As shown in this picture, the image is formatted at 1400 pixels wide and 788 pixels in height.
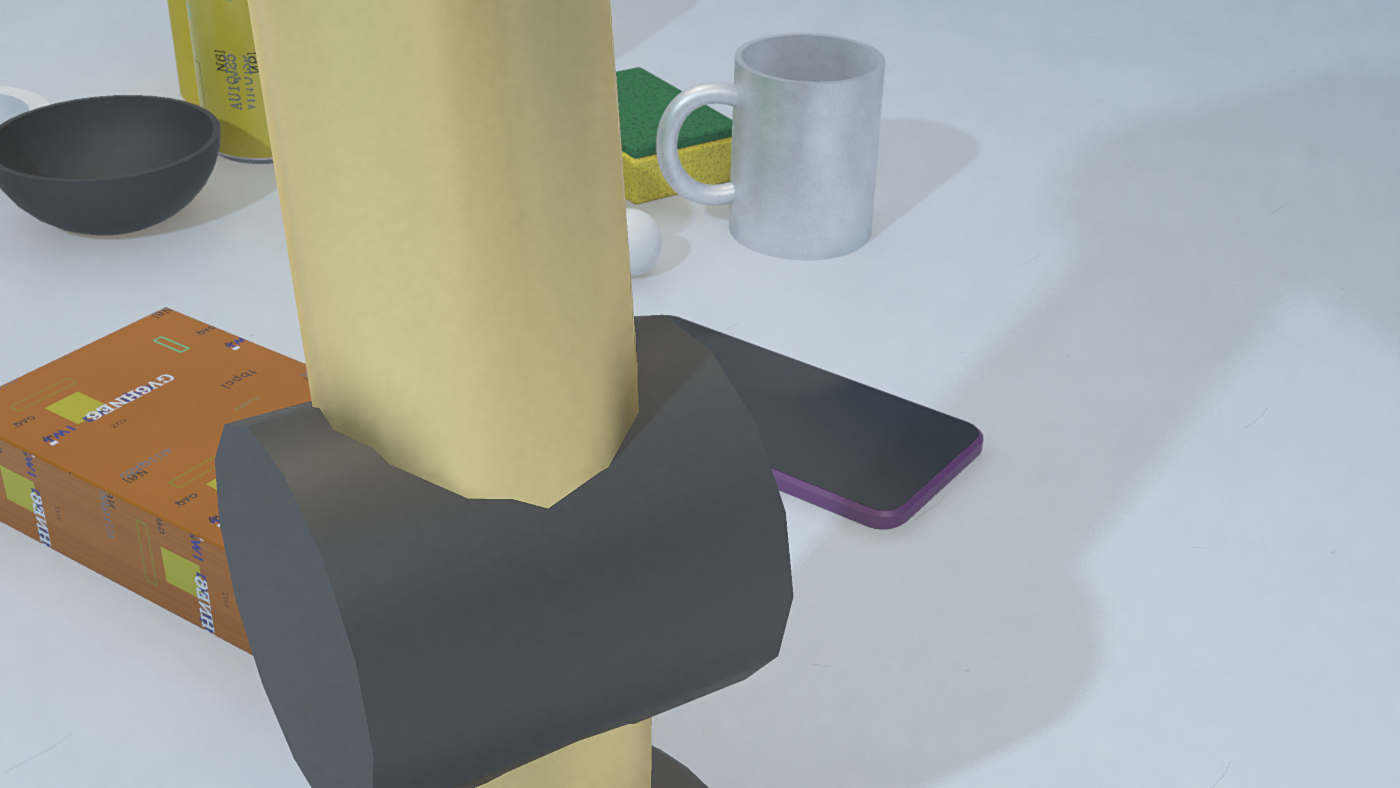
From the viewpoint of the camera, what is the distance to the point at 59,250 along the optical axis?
781 mm

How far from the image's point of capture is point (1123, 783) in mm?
496

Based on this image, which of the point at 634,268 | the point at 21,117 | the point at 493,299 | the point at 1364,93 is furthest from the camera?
the point at 1364,93

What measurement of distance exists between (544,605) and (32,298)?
49.6 centimetres

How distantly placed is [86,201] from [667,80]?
0.362m

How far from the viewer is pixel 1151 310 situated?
755 mm

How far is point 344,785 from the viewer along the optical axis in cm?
34.1

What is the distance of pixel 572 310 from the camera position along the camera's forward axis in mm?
321

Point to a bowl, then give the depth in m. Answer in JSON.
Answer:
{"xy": [108, 151], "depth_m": 0.841}

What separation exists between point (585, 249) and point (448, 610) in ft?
0.239

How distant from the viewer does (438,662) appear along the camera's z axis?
12.51 inches

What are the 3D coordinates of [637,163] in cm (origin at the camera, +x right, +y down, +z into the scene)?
(-3.1, -11.3, 82.6)

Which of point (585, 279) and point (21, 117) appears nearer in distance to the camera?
point (585, 279)

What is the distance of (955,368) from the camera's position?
70.6 centimetres

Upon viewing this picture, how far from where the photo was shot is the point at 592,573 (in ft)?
1.089

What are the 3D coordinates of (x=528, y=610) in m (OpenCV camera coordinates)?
(-0.033, 0.042, 0.326)

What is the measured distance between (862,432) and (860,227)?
0.178 meters

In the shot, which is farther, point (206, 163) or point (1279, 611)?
point (206, 163)
